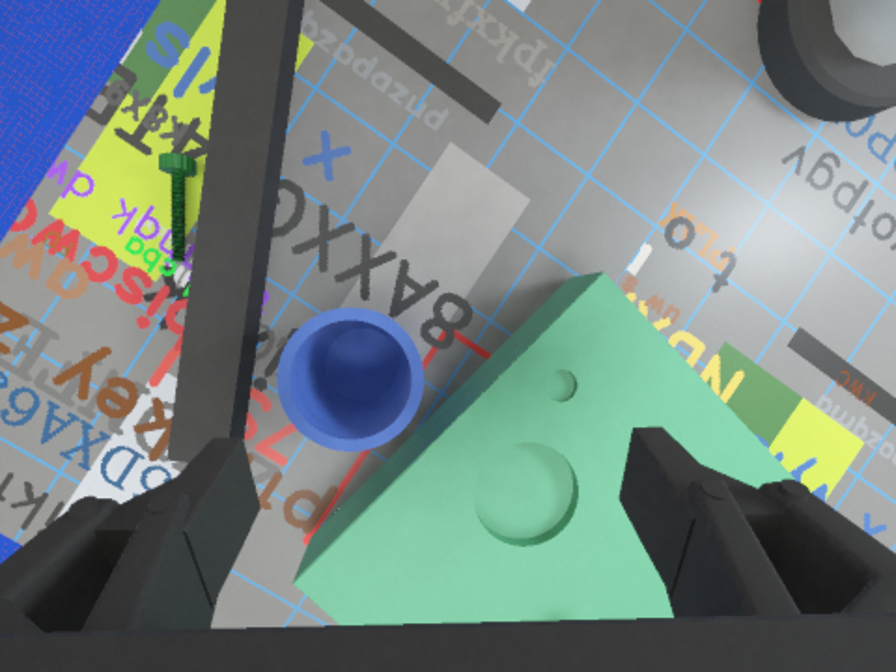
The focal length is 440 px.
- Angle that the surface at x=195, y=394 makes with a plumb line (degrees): 90
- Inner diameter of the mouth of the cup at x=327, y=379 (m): 0.04
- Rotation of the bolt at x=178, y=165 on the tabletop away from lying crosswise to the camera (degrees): 88
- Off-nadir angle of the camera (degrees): 7
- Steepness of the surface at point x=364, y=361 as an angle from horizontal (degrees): 0
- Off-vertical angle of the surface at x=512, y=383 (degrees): 89
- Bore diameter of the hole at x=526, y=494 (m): 0.04
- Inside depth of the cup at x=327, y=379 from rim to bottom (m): 0.04
